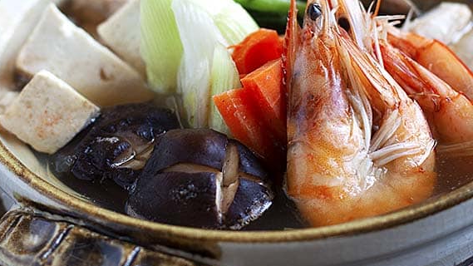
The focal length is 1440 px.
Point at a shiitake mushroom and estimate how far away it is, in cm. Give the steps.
Pixel: (200, 181)
Endpoints: (137, 181), (272, 186)
Span in the image = sqrt((272 - 137)^2 + (186 - 181)^2) = 135 px
Physical span: about 4.8 cm
Depth = focal length * physical span / span in the image = 1440 * 4.8 / 135 = 51.2 cm
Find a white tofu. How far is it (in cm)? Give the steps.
Pixel: (80, 61)
Endpoints: (30, 35), (148, 98)
Span in the image = sqrt((148 - 30)^2 + (98 - 35)^2) = 134 px
Physical span: about 5.5 cm
Depth = focal length * physical span / span in the image = 1440 * 5.5 / 134 = 59.1 cm
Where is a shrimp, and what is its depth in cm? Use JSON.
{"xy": [347, 125], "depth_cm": 52.2}
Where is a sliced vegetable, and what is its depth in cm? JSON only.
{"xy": [207, 50], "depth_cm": 56.3}
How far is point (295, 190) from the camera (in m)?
0.51
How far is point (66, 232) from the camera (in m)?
0.49
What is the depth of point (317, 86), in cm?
52.8
